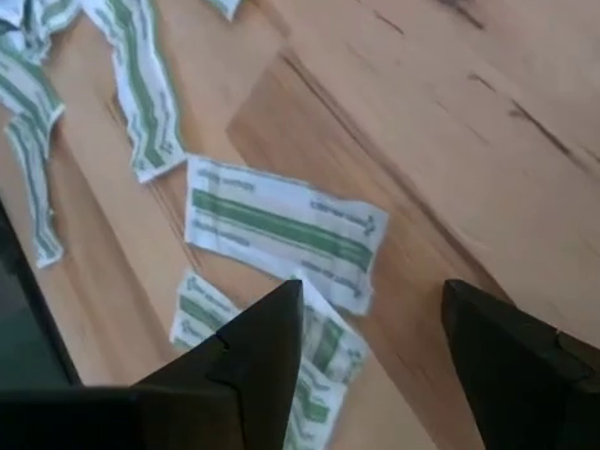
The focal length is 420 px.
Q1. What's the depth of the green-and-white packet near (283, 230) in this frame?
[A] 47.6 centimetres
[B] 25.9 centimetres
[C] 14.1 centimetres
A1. C

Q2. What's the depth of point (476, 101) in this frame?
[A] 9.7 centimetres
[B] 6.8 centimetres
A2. A

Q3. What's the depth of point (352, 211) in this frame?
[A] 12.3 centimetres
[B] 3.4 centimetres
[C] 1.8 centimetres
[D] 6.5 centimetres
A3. A

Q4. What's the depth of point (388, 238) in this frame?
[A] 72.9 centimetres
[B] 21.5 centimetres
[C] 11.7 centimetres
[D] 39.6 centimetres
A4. C

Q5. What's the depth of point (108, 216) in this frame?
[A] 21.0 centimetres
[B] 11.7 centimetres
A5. A

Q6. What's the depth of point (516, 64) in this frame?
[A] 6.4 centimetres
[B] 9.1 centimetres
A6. B

